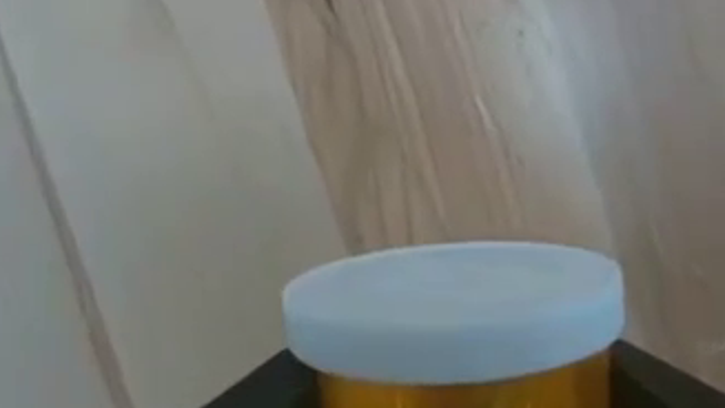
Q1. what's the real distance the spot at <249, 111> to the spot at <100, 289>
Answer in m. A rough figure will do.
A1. Roughly 0.04 m

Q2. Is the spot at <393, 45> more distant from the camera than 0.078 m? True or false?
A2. True

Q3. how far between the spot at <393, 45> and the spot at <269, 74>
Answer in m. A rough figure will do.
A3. Roughly 0.02 m

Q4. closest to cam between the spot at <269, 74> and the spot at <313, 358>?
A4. The spot at <313, 358>

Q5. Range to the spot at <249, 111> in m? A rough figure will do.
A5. Roughly 0.12 m

